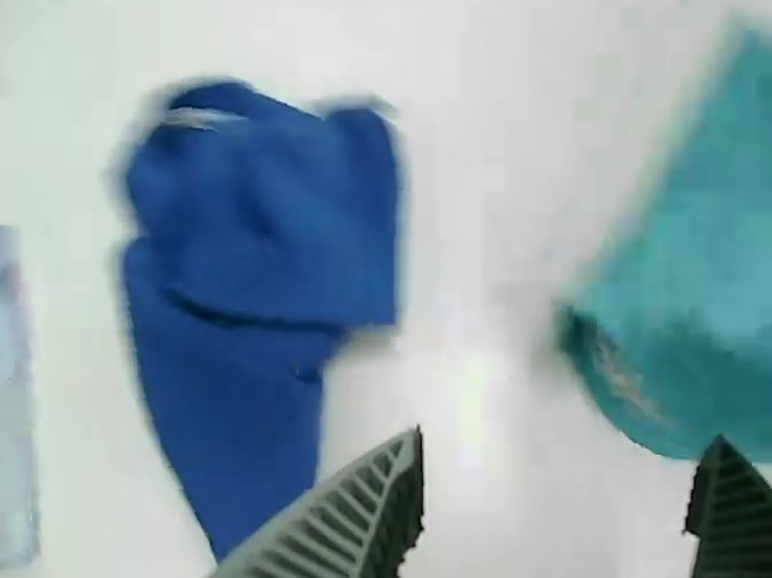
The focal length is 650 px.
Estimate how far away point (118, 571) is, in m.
0.375
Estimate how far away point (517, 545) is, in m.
0.296
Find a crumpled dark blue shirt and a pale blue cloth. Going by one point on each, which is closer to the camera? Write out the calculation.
Crumpled dark blue shirt: at (259, 271), depth ≈ 29.7 cm
Pale blue cloth: at (13, 402), depth ≈ 39.1 cm
Compare the depths: 29.7 < 39.1
Answer: crumpled dark blue shirt
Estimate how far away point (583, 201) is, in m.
0.288
